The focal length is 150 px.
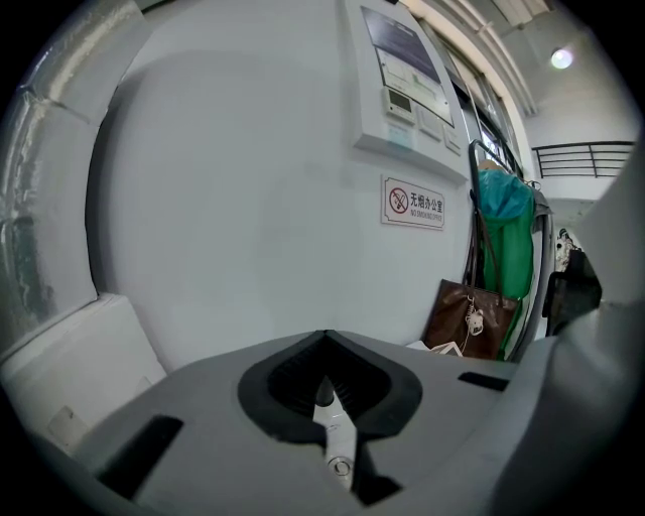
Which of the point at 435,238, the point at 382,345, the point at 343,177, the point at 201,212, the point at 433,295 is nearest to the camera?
the point at 382,345

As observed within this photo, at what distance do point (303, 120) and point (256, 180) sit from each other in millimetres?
166

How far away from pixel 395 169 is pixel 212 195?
0.413 metres

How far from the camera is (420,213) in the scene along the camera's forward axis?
36.9 cm

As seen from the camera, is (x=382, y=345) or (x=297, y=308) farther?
(x=297, y=308)

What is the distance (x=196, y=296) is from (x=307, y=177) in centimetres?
33.0

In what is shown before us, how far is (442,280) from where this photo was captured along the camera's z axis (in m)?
0.427

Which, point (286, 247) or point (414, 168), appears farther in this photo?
point (414, 168)

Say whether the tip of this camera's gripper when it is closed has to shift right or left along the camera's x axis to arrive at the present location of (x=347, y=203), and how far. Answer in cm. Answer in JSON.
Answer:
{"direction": "right", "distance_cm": 4.4}

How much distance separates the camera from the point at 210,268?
25.4 cm

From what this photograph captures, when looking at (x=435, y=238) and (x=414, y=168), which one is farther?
(x=435, y=238)

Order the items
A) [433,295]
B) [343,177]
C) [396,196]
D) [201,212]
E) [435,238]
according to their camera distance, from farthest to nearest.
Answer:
[433,295] → [435,238] → [396,196] → [343,177] → [201,212]

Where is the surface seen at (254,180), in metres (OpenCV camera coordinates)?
(-0.127, -0.143, 0.253)

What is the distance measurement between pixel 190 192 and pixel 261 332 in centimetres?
31.8

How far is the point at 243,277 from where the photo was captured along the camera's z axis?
27.6cm

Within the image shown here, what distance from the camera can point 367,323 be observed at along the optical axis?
37.5 centimetres

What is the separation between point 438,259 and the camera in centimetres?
41.3

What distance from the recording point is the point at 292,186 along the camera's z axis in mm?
276

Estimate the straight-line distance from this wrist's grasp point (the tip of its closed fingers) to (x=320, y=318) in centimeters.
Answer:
24.3

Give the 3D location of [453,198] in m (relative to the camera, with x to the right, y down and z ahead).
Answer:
(0.435, -0.199, 0.398)

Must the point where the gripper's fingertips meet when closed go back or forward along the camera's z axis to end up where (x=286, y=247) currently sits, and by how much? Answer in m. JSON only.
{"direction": "forward", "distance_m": 0.181}

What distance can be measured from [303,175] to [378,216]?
0.188 metres

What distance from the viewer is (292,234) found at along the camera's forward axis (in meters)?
0.291

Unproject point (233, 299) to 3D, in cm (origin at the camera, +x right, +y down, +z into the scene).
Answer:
(-18.0, 8.6, 27.5)

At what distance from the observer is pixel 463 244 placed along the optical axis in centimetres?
43.3

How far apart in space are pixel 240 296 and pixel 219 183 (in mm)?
222

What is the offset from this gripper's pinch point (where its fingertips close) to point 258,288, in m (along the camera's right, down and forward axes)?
(-0.136, 0.009, 0.177)
